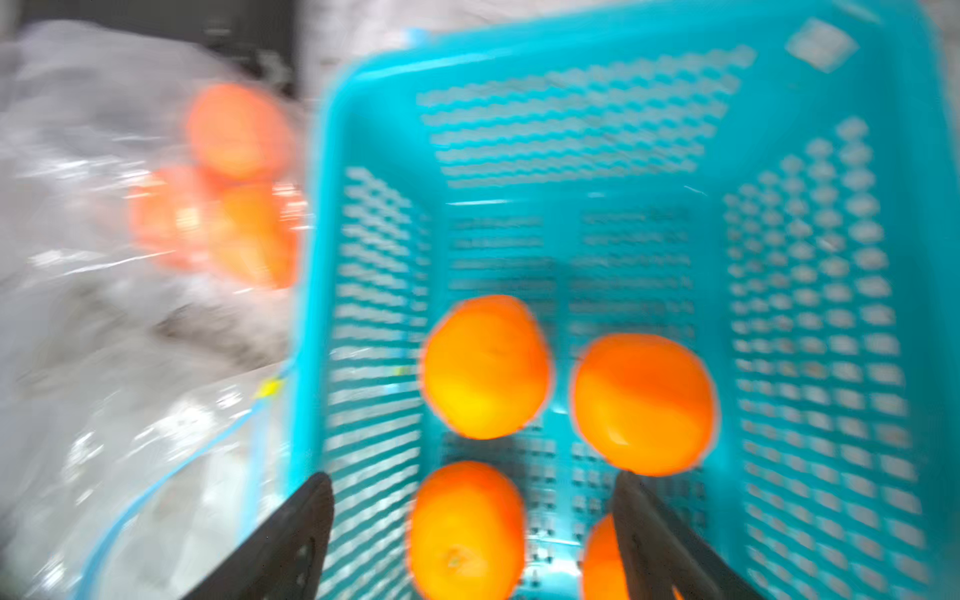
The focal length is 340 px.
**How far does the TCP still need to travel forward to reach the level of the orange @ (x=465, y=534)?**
0.049 metres

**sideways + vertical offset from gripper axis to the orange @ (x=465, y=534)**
left by 0.005 metres, down by 0.104 metres

